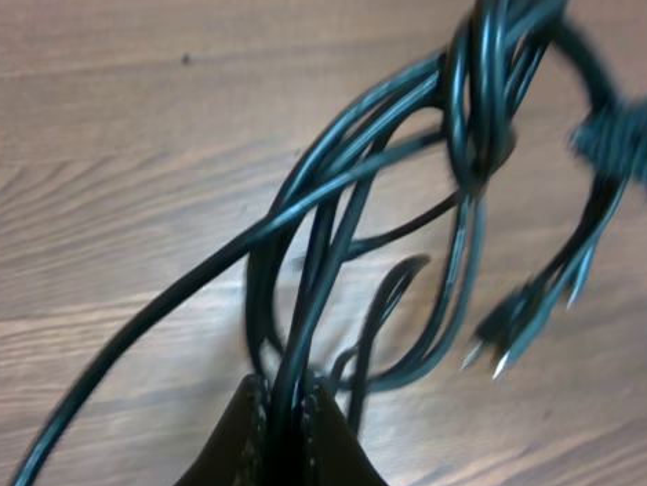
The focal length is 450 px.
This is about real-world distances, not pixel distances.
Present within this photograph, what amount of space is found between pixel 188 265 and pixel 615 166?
27.9 cm

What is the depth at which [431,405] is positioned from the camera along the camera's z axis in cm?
34.6

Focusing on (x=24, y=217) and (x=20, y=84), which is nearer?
(x=24, y=217)

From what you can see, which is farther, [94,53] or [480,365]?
[94,53]

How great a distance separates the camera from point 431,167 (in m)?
0.404

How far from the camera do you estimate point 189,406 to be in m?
0.317

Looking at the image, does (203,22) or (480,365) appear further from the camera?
(203,22)

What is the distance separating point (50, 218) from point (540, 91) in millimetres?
455

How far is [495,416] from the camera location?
352mm

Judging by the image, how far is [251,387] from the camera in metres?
0.085

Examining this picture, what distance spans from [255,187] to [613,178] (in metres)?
0.259

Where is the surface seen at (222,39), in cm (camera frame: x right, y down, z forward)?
(-9.4, -18.9, 40.9)

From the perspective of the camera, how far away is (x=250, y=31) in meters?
0.416

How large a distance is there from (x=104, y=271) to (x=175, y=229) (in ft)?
0.206

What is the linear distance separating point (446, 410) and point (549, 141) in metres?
0.265

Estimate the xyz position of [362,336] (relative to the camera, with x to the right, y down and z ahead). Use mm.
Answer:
(28, 71, 344)

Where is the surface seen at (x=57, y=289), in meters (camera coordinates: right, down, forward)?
(-0.202, 0.035, 0.324)

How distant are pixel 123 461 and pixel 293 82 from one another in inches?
13.22

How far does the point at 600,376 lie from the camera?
375 mm

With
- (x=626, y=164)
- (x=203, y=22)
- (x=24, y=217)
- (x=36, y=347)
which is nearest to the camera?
(x=626, y=164)

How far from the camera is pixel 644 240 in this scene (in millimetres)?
417

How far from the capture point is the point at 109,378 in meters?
0.313

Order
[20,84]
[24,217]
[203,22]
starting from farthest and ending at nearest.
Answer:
[203,22]
[20,84]
[24,217]
